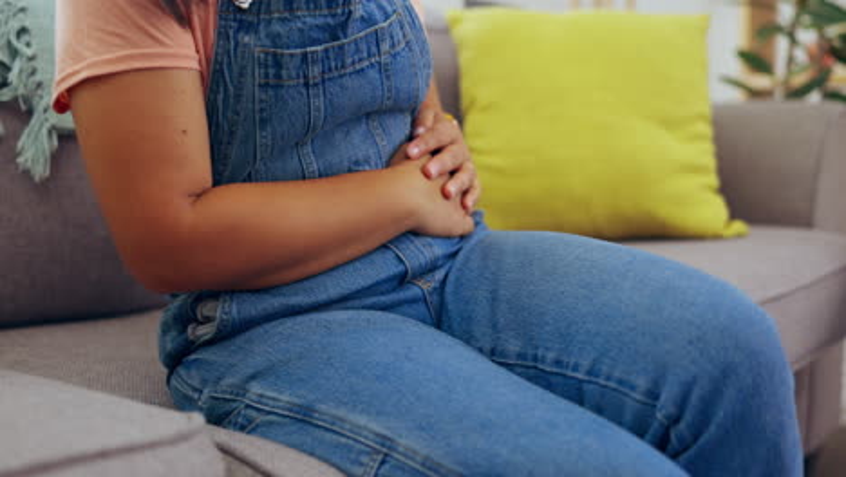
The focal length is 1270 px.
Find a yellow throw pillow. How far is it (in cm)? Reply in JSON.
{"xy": [593, 123], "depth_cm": 193.3}
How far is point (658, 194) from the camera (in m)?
1.925
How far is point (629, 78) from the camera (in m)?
1.971
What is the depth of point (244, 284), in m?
1.123
